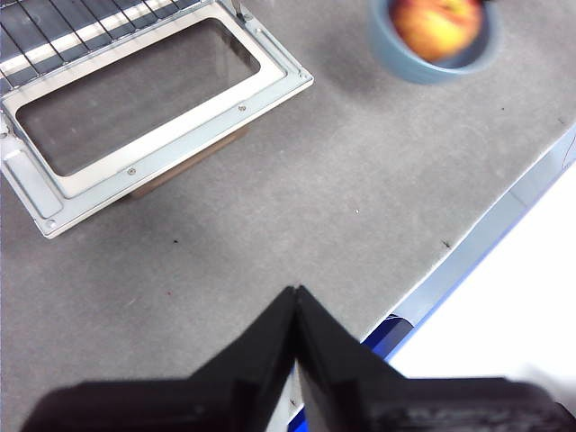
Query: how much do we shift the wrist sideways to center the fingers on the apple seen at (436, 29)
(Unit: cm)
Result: 13.1 cm right
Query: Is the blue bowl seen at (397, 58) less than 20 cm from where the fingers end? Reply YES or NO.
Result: NO
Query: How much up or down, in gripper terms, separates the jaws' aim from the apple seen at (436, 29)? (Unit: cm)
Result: 10.1 cm up
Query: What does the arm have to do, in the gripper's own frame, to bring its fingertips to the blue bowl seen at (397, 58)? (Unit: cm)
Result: 9.5 cm right; 7.6 cm up; 30.7 cm forward
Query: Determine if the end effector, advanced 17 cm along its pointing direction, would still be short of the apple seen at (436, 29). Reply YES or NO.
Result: YES
